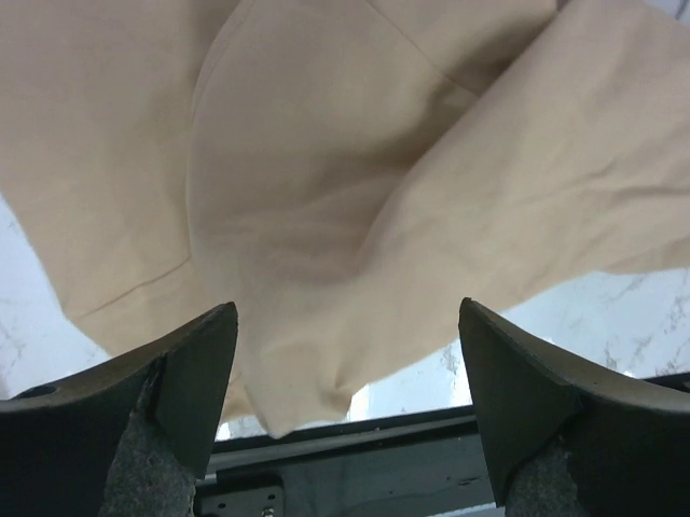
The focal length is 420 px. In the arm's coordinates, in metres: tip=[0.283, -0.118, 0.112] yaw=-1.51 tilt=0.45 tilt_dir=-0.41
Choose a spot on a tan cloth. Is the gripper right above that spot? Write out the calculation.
Tan cloth: pixel (362, 196)
Going straight down, the gripper lands at: (308, 209)
Error right in the image ≈ 0.024 m
Error up in the image ≈ 0.017 m
Image right, in the arm's axes = (cos(yaw), sin(yaw)) = (cos(-1.51), sin(-1.51)) = (0.061, -0.998)
Image up, in the arm's axes = (-sin(yaw), cos(yaw)) = (0.998, 0.061)
Move = error right × image right + error up × image up = 0.024 × (0.061, -0.998) + 0.017 × (0.998, 0.061) = (0.018, -0.023) m
Goal = tip + move = (0.283, -0.118) + (0.018, -0.023) = (0.301, -0.141) m
Distance to move = √(0.018² + (-0.023)²) = 0.029 m
Lined up (within 0.02 m)? 0.029 ≥ 0.02, so no
